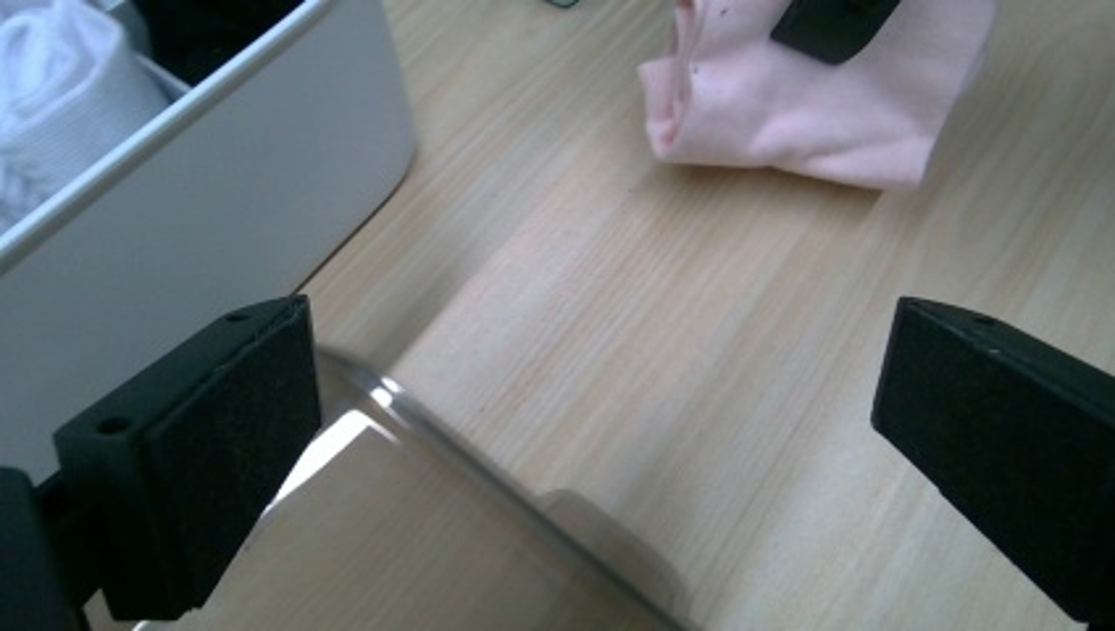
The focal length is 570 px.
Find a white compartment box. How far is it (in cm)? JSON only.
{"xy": [224, 185], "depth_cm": 13.3}
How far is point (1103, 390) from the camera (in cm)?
6.3
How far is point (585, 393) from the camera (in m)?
0.167
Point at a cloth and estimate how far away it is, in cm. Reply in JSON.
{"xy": [800, 98], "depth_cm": 16.7}
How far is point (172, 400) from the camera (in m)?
0.060
